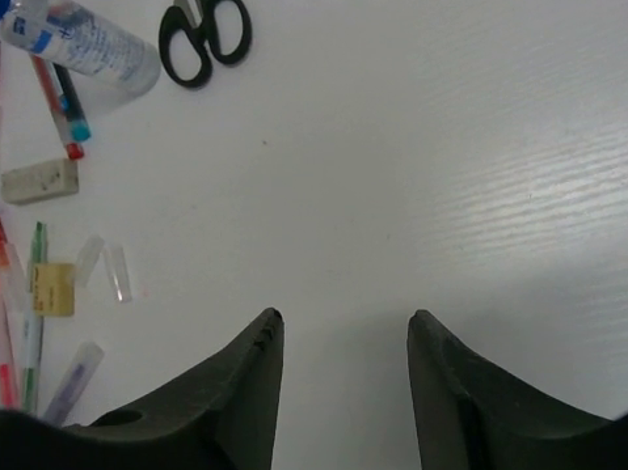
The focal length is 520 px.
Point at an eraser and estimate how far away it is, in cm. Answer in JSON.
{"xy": [43, 181], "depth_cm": 31.2}
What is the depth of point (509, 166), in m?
0.23
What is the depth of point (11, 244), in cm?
33.4
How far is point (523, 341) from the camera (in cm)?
22.9
